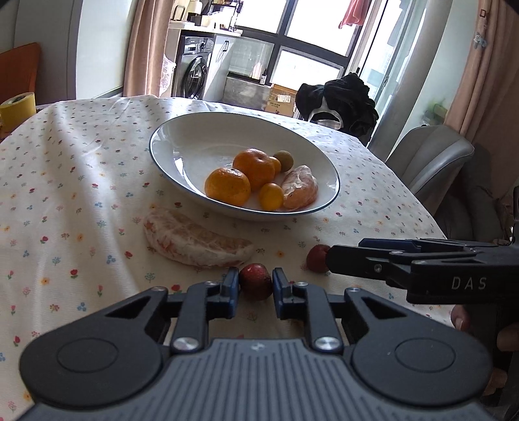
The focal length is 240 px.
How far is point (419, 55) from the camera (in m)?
0.822
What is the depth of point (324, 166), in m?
0.278
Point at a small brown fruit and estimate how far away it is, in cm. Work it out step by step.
Position in the image: (316, 259)
Endpoints: (316, 272), (319, 244)
Size in pixels = √((319 - 316)² + (272 - 244)²) = 28 px
Real size ≈ 2.3 cm
Depth = focal length · real size / size in pixels = 240 · 2.3 / 28 = 19.7 cm
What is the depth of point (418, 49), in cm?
80.6
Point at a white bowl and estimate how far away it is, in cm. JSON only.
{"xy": [195, 143], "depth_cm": 27.6}
